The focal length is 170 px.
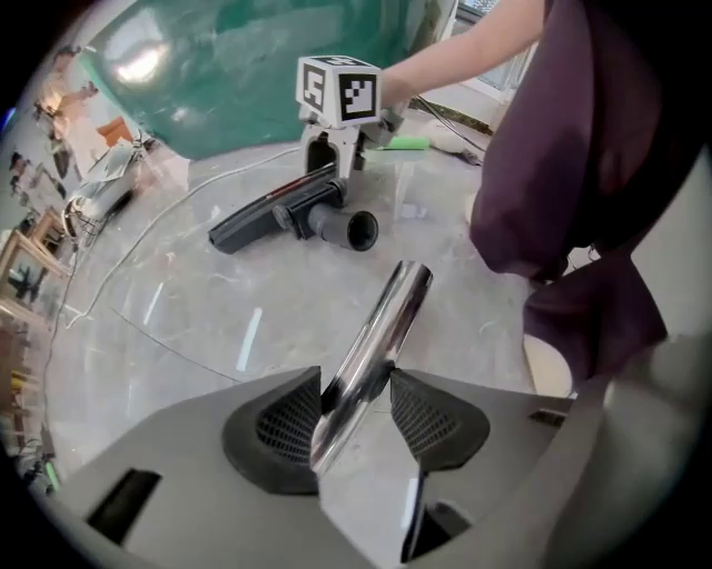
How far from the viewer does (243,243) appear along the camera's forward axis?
0.658 feet

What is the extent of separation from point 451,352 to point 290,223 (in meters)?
0.245

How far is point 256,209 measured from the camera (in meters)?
0.193

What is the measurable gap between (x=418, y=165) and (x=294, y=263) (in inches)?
15.85

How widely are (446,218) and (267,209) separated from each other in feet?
0.952

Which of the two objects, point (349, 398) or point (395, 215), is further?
point (395, 215)

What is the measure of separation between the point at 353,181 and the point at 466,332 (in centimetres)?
25.1

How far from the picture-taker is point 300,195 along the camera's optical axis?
0.203 meters

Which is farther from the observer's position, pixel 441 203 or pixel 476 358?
pixel 441 203

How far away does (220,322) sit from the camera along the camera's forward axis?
0.167 metres

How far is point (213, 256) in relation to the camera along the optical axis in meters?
0.207

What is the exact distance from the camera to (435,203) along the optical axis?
0.941 ft

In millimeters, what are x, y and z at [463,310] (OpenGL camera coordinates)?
(138, -31, -191)

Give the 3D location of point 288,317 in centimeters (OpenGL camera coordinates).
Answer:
(-7.3, -3.4, -17.7)

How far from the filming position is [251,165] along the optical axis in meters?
0.331

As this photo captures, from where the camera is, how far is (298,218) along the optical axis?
0.645 feet

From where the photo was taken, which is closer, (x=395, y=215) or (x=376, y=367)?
(x=376, y=367)
